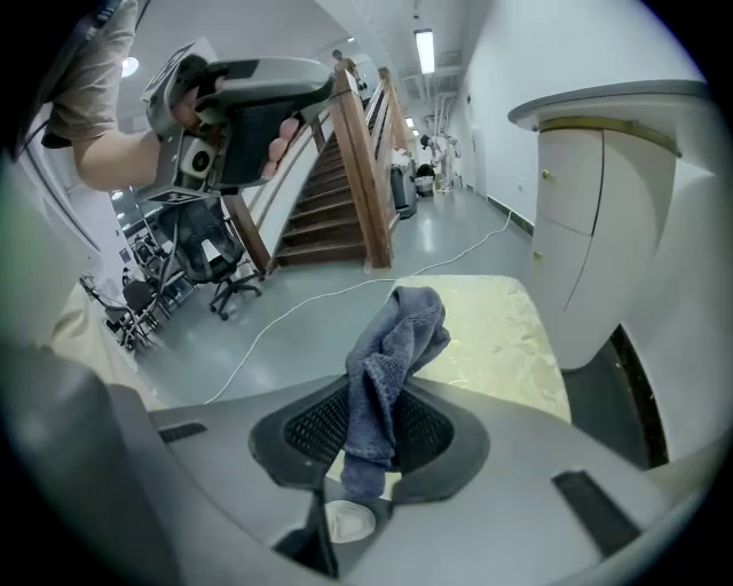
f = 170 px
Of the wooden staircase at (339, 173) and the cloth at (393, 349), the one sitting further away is the wooden staircase.
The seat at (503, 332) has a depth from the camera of 0.6 feet.
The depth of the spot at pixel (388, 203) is 5.7 feet.
